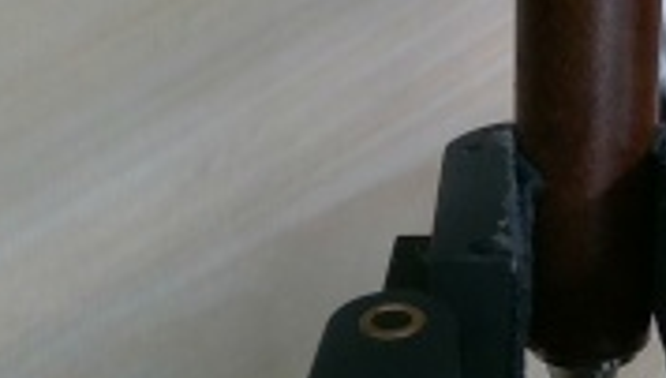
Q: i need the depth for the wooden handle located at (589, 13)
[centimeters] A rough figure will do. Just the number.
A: 8
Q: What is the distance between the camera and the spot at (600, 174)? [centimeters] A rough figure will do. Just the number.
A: 9
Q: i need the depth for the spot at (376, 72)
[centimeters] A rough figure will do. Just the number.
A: 19
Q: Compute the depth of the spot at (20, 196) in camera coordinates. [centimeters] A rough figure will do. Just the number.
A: 19
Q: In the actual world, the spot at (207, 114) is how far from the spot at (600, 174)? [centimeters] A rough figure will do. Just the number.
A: 12
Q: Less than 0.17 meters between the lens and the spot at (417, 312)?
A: Yep.
